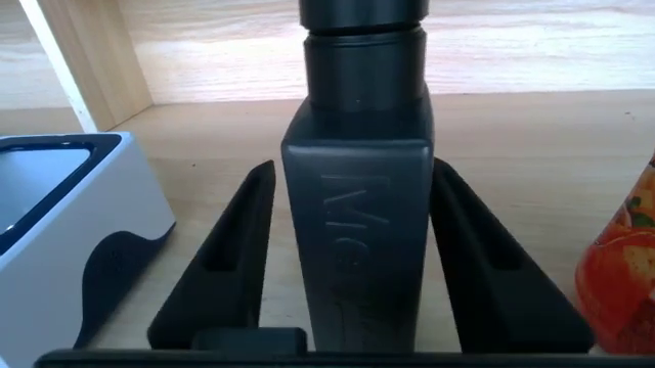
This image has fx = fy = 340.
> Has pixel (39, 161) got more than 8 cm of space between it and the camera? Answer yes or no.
yes
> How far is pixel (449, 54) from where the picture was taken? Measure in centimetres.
35.4
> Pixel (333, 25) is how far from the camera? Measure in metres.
0.075
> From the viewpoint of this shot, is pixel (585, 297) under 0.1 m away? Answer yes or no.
no
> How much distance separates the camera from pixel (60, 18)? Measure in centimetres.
32.5
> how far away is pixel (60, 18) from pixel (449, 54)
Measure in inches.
15.5
